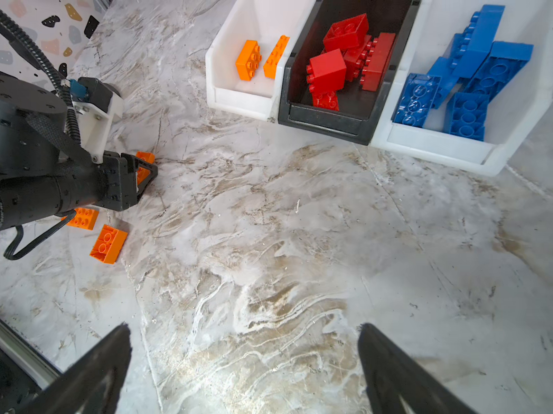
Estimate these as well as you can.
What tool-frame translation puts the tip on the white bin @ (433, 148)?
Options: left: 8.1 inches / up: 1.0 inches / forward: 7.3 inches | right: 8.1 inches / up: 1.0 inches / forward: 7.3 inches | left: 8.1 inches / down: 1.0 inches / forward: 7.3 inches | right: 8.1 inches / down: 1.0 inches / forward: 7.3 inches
right: 8.1 inches / up: 1.0 inches / forward: 7.3 inches

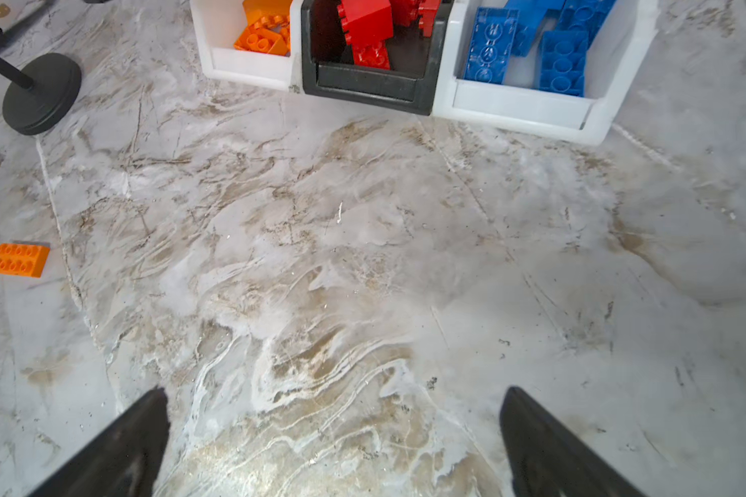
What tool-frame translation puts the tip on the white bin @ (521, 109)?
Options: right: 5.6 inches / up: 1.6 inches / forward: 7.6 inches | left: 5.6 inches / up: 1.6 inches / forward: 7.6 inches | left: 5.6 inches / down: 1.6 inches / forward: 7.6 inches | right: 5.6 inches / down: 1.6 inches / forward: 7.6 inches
right: 5.6 inches / up: 1.6 inches / forward: 7.6 inches

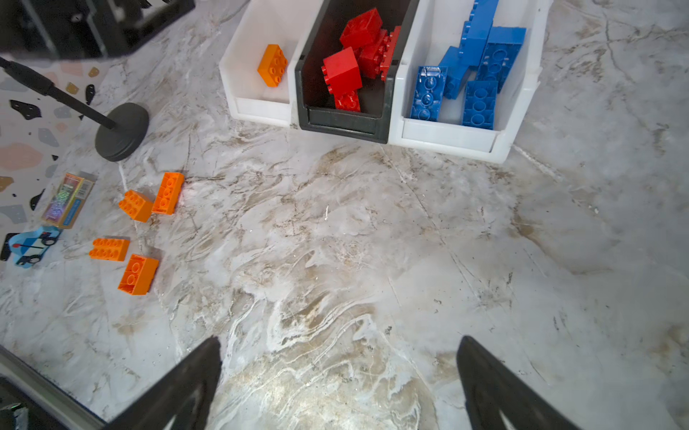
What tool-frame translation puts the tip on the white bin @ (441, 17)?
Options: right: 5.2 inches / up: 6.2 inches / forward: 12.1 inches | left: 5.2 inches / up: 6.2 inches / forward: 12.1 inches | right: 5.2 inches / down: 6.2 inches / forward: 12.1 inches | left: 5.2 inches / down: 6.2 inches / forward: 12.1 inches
right: 5.2 inches / up: 6.2 inches / forward: 12.1 inches

